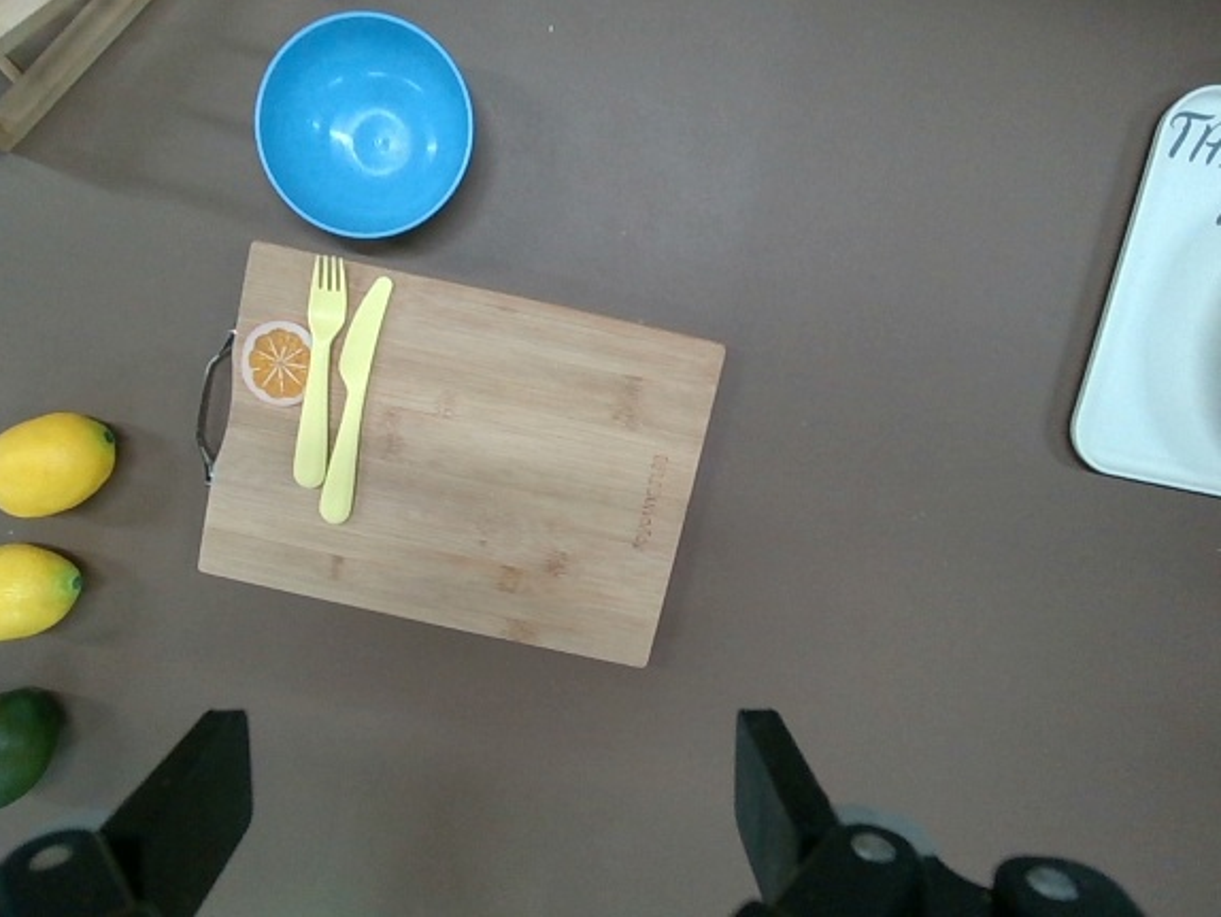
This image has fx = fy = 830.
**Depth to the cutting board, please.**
~57.0 cm

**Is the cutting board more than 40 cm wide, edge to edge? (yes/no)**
no

